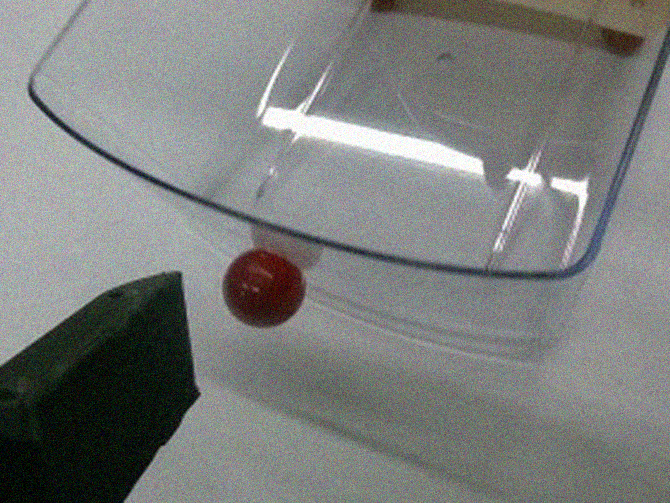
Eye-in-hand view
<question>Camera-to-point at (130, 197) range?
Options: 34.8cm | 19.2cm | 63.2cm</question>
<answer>19.2cm</answer>
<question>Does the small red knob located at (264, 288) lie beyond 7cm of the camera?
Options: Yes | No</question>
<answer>Yes</answer>
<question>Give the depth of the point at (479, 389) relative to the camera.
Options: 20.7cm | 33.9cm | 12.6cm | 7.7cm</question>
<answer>12.6cm</answer>
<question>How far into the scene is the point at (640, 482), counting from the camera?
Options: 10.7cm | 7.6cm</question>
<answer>10.7cm</answer>
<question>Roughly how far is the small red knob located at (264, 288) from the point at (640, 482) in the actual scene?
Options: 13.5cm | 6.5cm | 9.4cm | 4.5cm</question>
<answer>9.4cm</answer>
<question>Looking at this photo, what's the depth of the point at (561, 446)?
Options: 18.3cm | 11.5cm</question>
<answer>11.5cm</answer>
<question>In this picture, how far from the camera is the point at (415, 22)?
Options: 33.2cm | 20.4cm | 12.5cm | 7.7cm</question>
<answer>20.4cm</answer>
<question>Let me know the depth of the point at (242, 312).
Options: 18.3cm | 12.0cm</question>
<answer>12.0cm</answer>
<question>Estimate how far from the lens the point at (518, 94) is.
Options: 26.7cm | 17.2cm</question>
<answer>17.2cm</answer>
